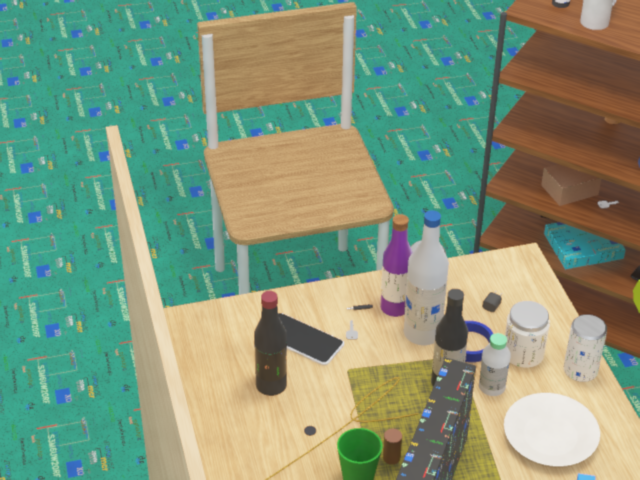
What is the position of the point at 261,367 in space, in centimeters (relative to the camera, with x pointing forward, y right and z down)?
(242.9, -10.8, 23.6)

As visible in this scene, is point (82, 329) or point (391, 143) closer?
point (82, 329)

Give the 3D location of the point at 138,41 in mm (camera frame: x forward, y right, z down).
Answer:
(4859, -671, -734)

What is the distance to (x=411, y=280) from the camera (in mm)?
2485

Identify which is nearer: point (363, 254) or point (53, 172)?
point (363, 254)

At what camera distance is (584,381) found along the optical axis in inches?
98.44

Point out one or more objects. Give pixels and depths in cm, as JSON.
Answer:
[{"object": "plate", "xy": [552, 429], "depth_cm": 241.2}, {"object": "bottle", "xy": [395, 269], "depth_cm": 255.1}]

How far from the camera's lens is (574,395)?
8.139 ft

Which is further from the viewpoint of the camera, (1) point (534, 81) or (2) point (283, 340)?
(1) point (534, 81)

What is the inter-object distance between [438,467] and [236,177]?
1568mm

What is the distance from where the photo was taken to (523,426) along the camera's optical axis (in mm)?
2416

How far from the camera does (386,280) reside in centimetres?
258.2

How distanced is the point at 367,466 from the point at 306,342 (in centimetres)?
38.2

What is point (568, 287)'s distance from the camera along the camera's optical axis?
12.656 ft

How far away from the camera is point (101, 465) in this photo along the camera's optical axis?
336.8cm

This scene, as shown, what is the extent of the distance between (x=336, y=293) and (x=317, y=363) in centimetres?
20.1

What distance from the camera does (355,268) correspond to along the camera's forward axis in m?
3.937

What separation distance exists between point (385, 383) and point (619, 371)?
4.389ft
